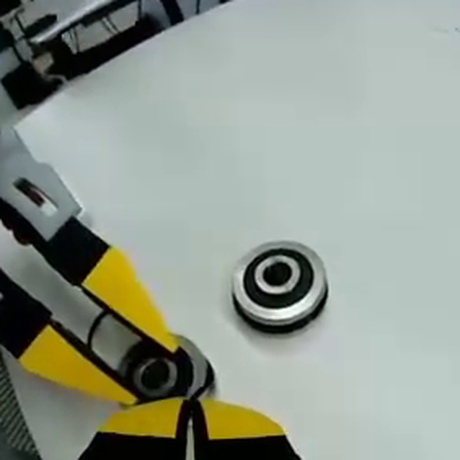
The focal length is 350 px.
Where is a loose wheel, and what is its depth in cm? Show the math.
Location: (281, 283)
Opposite edges: (232, 287), (327, 287)
Size in the image = 327 - 232 = 95 px
Physical size ≈ 4.2 cm
Depth = focal length × physical size / size in the image = 350 × 4.2 / 95 = 15.5 cm
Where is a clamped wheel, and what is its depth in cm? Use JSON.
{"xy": [157, 372], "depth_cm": 13.5}
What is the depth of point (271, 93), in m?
0.290
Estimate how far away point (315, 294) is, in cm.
13.7
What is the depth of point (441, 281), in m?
0.134
